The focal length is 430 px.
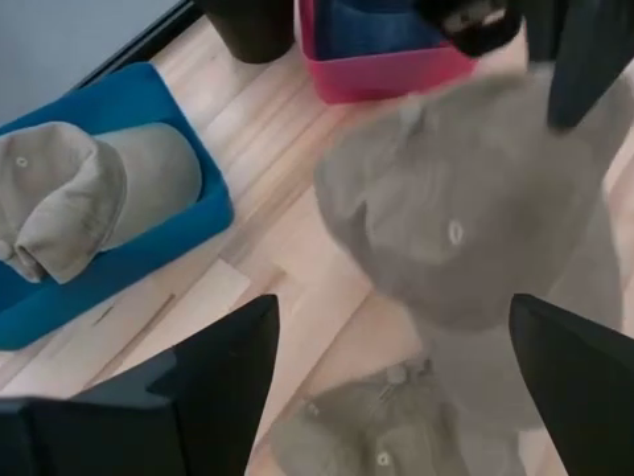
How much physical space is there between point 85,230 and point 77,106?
166mm

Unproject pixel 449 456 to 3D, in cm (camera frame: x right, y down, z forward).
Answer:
(10.1, 16.6, 31.2)

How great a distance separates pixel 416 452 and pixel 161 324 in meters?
0.24

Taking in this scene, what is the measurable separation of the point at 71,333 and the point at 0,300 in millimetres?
83

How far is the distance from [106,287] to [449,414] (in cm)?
31.2

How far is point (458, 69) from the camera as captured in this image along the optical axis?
0.44 metres

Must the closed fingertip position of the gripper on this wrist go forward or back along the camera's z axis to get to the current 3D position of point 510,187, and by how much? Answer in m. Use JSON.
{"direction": "forward", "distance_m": 0.045}

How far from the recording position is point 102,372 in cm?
38.5

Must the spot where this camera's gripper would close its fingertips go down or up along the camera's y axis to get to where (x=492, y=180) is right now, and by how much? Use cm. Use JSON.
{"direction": "up", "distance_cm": 4.2}

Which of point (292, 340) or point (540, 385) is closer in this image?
point (540, 385)

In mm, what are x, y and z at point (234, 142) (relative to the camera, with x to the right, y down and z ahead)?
(-87, -103, 473)

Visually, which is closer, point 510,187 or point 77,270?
point 510,187

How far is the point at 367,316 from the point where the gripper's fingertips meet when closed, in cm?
27.1

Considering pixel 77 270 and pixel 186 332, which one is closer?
pixel 77 270

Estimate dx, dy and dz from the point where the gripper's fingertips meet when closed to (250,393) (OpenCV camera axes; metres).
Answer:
(-0.034, 0.011, -0.020)

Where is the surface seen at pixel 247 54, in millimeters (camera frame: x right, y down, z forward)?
(-78, -211, 504)

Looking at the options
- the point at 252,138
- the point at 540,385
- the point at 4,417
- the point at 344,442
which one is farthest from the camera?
the point at 252,138

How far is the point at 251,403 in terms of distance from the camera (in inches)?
3.48

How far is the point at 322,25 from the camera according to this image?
47.1 cm

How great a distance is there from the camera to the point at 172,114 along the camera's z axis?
18.59 inches

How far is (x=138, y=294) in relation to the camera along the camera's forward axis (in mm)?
412

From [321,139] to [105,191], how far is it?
0.21m

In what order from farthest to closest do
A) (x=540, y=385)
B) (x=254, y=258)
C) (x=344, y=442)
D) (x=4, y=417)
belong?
1. (x=254, y=258)
2. (x=344, y=442)
3. (x=540, y=385)
4. (x=4, y=417)

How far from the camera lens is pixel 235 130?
479 millimetres

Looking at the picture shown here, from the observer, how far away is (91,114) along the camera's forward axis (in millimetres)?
454

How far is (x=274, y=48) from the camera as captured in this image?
0.50m
